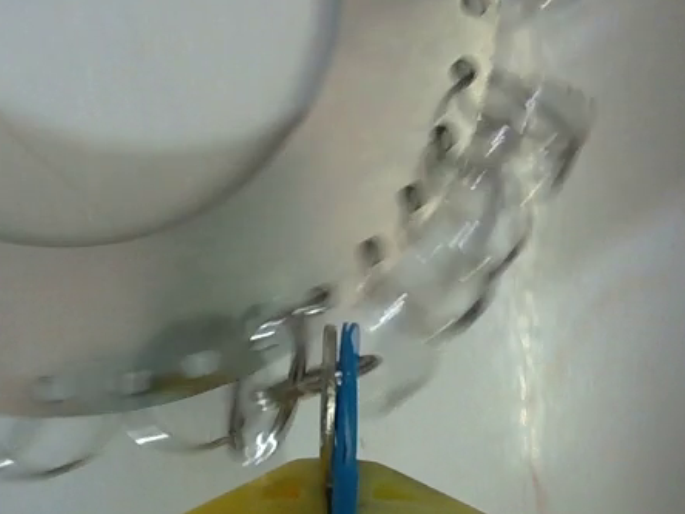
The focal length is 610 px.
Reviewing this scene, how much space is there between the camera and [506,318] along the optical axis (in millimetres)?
116

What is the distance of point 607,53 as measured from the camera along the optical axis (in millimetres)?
115

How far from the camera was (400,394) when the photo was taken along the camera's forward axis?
113mm

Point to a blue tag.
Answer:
[344, 394]

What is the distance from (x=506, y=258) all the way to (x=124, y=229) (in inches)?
2.71

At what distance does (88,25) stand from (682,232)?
0.116 meters

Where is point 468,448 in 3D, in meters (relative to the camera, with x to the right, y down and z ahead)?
(0.025, 0.037, 0.118)

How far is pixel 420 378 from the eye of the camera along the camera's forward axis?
114 millimetres

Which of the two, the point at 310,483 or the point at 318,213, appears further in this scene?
the point at 318,213

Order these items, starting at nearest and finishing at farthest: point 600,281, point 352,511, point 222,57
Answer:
1. point 352,511
2. point 222,57
3. point 600,281

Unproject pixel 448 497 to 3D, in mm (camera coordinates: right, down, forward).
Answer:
(14, 31, 78)

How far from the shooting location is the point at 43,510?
0.101 m

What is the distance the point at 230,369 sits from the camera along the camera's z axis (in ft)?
0.346

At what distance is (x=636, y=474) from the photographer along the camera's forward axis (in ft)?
0.417

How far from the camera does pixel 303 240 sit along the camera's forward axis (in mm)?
106

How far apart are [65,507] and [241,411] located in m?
0.034

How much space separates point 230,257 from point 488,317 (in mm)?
50

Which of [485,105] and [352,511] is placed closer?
[352,511]
